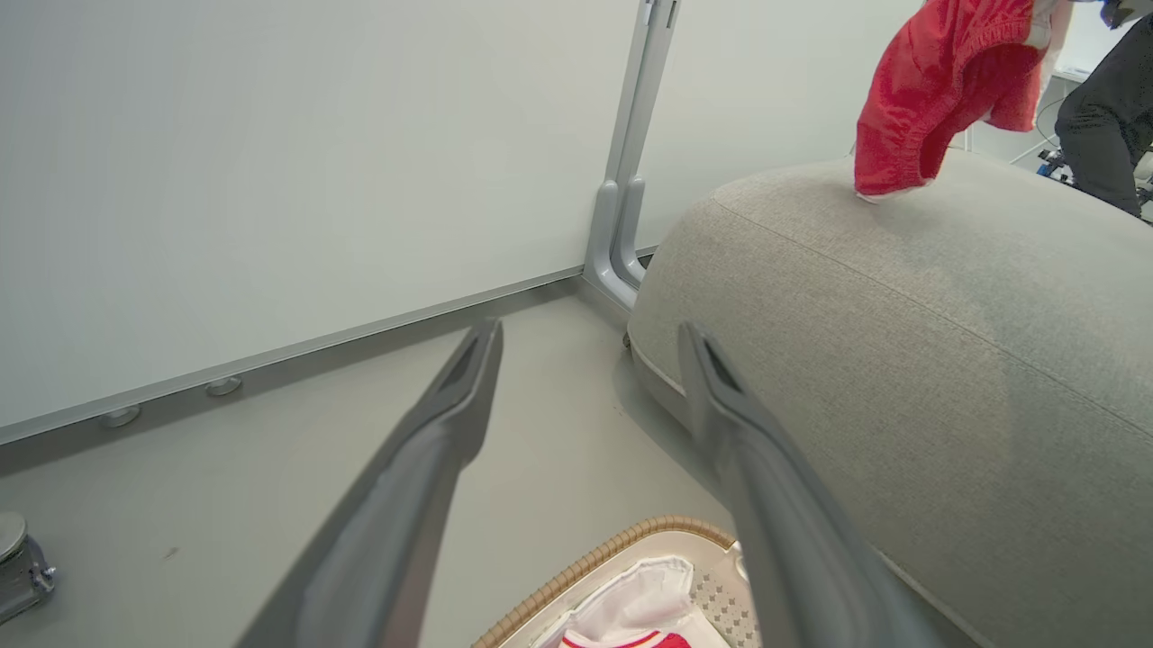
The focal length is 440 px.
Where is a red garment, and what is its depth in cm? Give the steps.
Location: (928, 89)
Edge pixels: (877, 67), (1033, 122)
Apparent size = √((1033 - 877)² + (122 - 67)²) = 165 px
Physical size ≈ 12.8 cm
Depth = focal length × physical size / apparent size = 440 × 12.8 / 165 = 34.1 cm
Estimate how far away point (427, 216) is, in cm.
51.6
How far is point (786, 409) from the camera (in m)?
0.403
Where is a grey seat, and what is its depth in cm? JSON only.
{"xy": [901, 359], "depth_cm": 33.6}
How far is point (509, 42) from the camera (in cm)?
46.8
